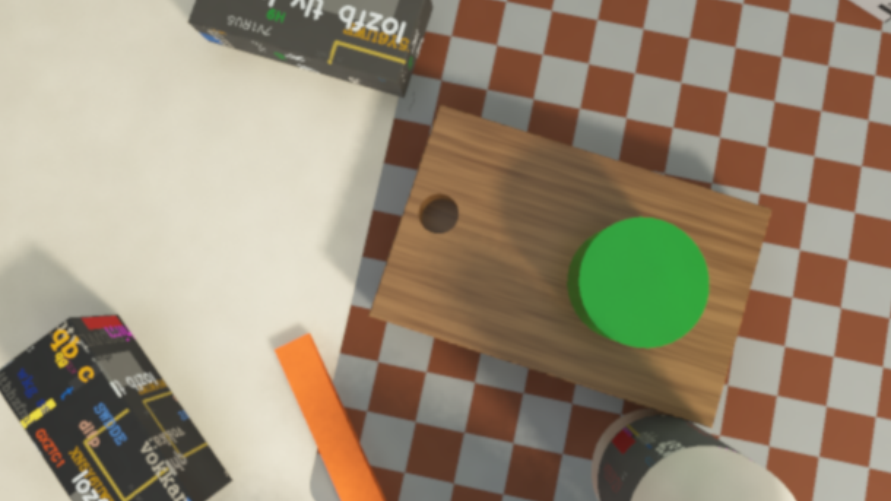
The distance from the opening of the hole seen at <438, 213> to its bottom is 1.5 cm.
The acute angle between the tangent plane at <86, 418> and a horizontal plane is 0°.
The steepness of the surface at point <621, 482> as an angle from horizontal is 90°.
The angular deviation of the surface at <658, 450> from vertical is 0°.
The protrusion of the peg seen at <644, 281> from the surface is 3.3 cm.
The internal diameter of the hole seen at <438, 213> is 1.6 cm.
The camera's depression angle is 85°.
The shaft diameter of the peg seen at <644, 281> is 4.3 cm.
